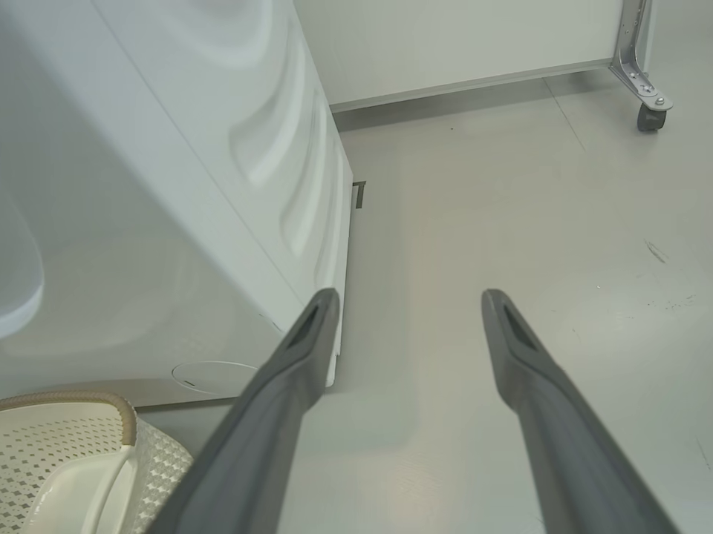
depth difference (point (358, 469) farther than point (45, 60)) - 22.6 centimetres.
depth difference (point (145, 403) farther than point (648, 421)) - 12.7 centimetres.
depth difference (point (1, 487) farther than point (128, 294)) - 14.2 centimetres.
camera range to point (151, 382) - 41.6 centimetres.
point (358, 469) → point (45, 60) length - 41.1 centimetres.
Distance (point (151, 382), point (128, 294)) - 17.6 centimetres.
